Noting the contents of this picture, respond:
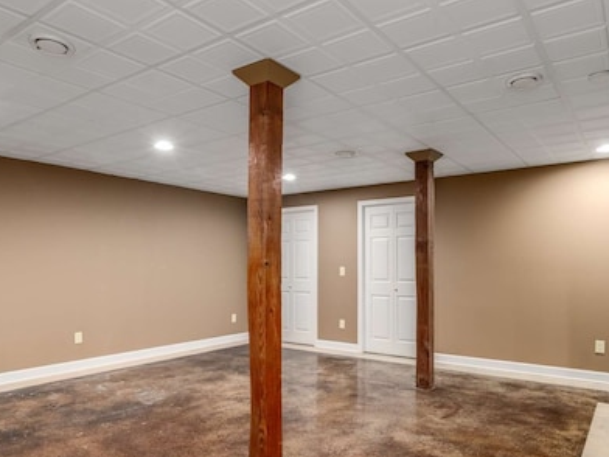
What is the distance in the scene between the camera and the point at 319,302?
691 cm

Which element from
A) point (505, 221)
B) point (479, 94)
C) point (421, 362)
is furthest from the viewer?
point (505, 221)

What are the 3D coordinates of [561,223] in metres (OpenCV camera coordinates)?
(2.91, -0.05, 4.95)

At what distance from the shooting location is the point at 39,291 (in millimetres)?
5207

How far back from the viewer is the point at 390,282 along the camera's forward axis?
6.25 m

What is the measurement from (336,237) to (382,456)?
4162mm

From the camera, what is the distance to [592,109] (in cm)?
330

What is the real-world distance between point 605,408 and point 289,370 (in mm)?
3317

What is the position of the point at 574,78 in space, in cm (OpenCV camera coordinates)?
(167, -92, 278)

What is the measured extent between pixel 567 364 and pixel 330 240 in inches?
141

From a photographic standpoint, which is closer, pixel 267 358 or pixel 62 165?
pixel 267 358

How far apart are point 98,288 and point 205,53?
4162mm

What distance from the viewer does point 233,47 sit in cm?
249

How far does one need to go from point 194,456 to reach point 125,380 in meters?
2.41

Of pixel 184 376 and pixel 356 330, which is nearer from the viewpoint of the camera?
pixel 184 376

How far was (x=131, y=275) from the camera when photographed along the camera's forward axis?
6.11m

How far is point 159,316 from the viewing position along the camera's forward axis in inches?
251

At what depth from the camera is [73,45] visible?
254 centimetres

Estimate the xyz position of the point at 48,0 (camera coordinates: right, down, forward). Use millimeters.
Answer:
(-1126, -997, 2125)

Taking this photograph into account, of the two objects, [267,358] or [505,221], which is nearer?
[267,358]

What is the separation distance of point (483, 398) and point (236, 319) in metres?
4.39

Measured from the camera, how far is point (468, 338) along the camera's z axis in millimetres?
5438

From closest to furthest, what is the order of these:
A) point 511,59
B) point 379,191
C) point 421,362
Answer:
1. point 511,59
2. point 421,362
3. point 379,191
